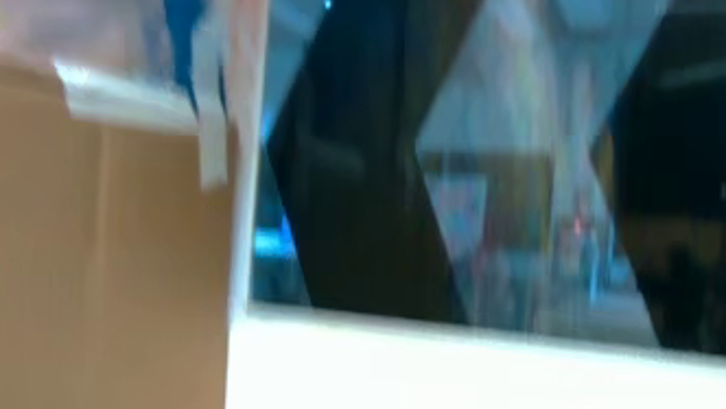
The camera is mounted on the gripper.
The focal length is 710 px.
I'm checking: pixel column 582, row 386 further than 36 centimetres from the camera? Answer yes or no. Yes.
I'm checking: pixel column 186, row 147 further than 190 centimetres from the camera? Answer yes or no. No.
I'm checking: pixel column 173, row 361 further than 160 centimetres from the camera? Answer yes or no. No.
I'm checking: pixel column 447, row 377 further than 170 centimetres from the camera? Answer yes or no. No.
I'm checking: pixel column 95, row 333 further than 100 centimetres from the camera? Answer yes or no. No.
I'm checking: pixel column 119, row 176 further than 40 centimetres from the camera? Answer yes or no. Yes.
